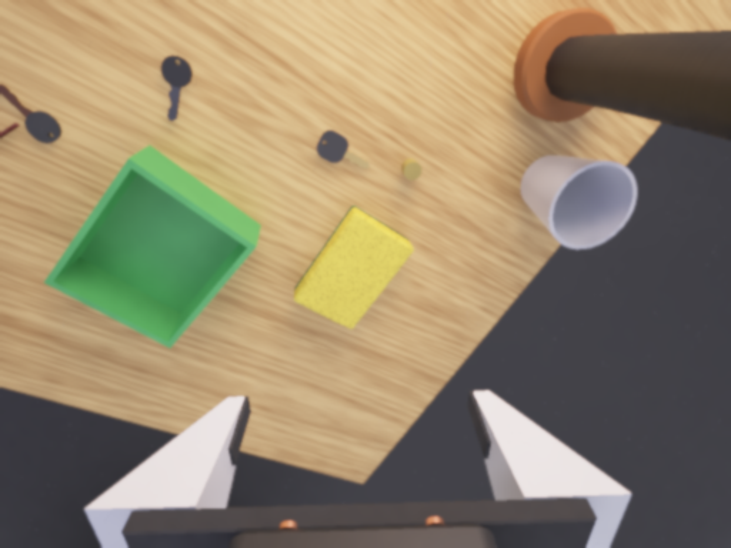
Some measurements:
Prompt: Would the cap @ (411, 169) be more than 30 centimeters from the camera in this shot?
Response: yes

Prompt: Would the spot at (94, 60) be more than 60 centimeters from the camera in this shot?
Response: no

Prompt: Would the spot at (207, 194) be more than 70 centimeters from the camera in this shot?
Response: no

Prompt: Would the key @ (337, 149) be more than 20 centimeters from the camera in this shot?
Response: yes

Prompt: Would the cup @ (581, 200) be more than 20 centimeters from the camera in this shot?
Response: yes

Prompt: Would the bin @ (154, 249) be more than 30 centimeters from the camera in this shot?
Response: yes

